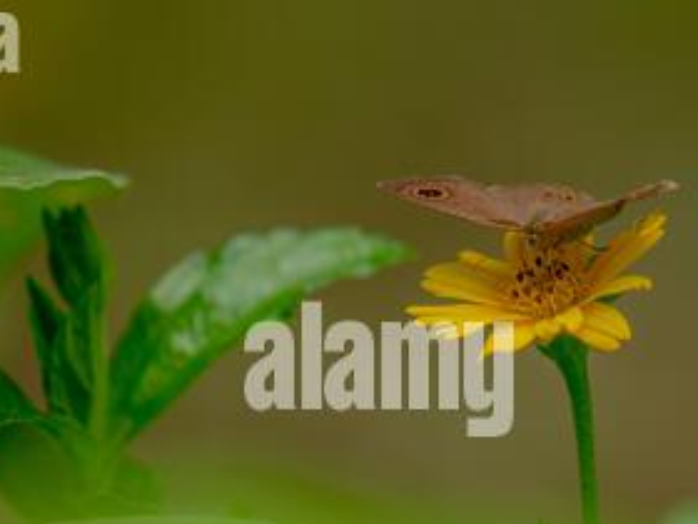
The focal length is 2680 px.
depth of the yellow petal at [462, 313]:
305 millimeters.
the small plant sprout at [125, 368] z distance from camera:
348 millimeters.
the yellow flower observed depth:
309 millimeters.
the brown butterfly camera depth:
313 millimeters.
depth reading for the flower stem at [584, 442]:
313 millimeters.
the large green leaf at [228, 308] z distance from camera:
352 millimeters.
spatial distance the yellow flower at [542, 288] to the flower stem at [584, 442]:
19 millimeters.
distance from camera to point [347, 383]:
328 millimeters.
